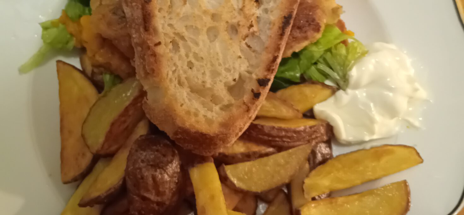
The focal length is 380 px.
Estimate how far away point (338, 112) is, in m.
0.230
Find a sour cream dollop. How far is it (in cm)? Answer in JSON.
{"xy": [375, 97], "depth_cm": 23.5}
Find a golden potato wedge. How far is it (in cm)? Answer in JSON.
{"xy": [74, 120], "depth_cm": 21.2}
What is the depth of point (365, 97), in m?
0.236
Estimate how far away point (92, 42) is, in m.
0.224
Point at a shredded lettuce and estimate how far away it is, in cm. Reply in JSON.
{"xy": [322, 60], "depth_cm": 25.4}
